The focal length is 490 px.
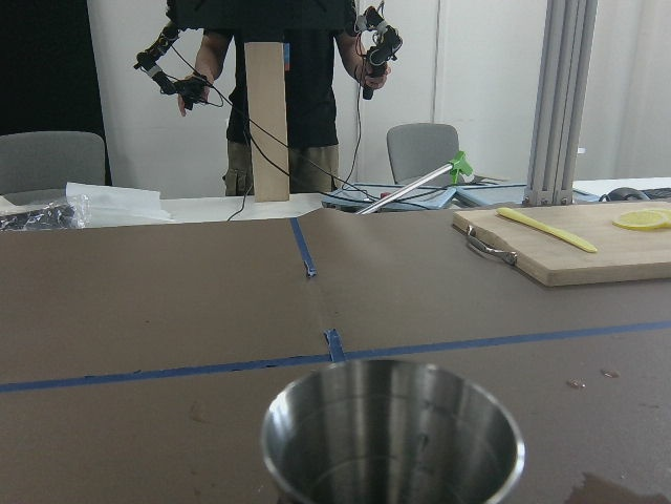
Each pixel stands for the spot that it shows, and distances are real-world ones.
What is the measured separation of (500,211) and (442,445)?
48.7 cm

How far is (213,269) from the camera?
0.52 meters

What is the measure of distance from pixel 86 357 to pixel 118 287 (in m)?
0.14

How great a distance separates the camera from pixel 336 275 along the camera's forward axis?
0.49 meters

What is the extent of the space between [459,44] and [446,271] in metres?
2.40

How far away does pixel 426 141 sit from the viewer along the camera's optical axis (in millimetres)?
2330

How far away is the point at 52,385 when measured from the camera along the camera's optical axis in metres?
0.31

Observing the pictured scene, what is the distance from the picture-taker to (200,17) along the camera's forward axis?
1166mm

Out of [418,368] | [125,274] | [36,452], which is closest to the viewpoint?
[418,368]

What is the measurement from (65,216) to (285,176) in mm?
541

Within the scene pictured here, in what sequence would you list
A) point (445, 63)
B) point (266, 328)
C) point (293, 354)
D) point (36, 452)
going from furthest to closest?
point (445, 63)
point (266, 328)
point (293, 354)
point (36, 452)

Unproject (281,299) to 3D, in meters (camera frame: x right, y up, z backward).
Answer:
(-0.049, -0.040, -0.438)

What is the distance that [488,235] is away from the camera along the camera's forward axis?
575 millimetres

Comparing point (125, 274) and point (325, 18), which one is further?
point (325, 18)

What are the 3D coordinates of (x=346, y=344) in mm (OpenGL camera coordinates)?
(8, -66, -360)

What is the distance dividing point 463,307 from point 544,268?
0.331 ft

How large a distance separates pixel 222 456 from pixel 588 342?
0.27 m

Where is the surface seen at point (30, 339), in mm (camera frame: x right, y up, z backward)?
(-235, -65, -374)

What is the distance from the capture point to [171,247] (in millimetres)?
592

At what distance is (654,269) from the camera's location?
0.47 metres

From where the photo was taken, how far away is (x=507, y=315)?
0.40m

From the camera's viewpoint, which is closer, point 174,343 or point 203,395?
point 203,395

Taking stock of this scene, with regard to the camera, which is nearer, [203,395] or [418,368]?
[418,368]
